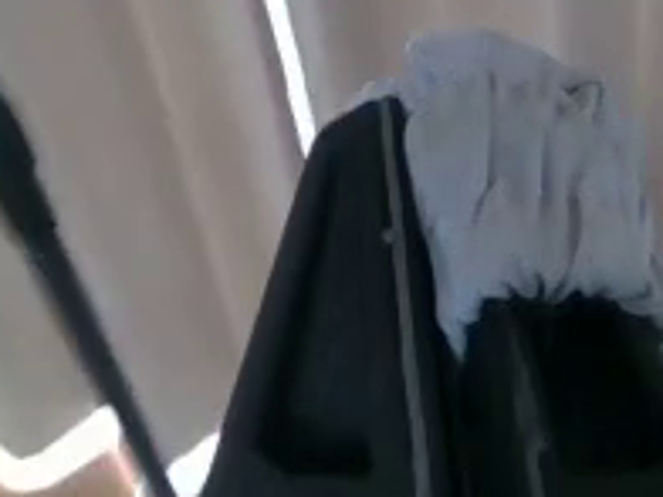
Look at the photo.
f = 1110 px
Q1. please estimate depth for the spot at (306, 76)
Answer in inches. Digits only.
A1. 33.5

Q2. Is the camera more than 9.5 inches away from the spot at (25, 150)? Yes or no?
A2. yes

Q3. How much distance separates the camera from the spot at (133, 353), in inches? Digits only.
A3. 44.2

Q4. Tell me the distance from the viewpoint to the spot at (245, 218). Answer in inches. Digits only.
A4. 39.2

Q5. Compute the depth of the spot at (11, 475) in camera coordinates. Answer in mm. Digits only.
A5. 1324

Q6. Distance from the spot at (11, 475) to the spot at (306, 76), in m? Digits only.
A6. 0.716

